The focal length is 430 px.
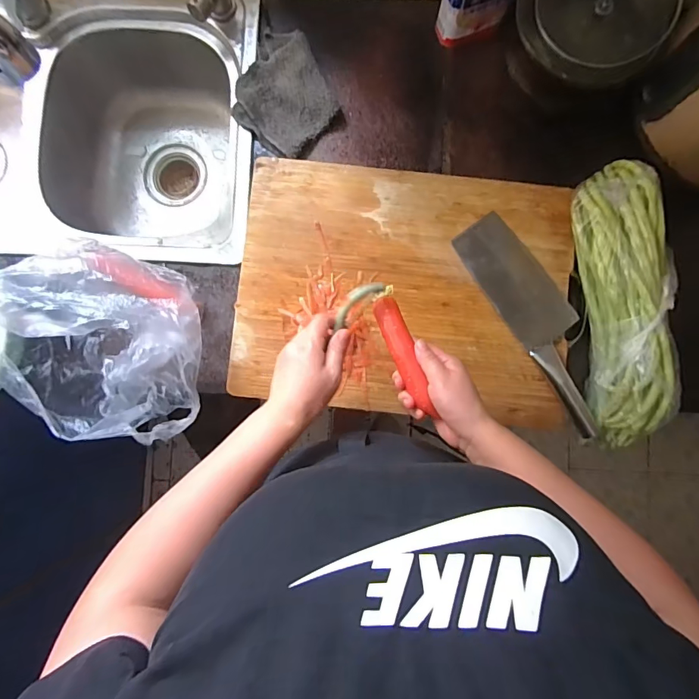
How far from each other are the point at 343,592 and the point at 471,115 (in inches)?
24.87

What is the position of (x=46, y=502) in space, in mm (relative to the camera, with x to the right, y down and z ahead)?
(-554, 280, 784)

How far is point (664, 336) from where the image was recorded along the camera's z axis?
1.671 feet

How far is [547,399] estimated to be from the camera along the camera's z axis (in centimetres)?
56.5

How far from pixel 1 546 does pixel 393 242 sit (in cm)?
78.3

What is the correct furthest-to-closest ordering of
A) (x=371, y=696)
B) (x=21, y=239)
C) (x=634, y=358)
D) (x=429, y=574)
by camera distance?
(x=21, y=239)
(x=634, y=358)
(x=429, y=574)
(x=371, y=696)

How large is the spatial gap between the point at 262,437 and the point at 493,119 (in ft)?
1.83

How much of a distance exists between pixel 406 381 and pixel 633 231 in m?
0.34

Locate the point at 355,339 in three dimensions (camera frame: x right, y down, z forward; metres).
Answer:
(0.008, -0.013, 0.573)

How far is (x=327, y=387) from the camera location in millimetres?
432

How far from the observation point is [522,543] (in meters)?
0.23

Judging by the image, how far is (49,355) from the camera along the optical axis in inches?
21.47

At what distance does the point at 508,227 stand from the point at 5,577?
0.96 metres

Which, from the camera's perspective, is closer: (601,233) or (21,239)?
(601,233)

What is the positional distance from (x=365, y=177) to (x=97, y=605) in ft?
1.78

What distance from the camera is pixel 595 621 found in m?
0.21

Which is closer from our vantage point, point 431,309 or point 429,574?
point 429,574

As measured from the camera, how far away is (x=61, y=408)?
0.54 meters

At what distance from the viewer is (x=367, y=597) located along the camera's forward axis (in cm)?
21.7

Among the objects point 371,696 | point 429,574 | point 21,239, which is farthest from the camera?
point 21,239

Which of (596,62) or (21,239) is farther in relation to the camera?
(21,239)

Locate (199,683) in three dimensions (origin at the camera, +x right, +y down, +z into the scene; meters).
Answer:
(-0.068, 0.152, 0.195)

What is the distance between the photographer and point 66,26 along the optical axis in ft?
2.06
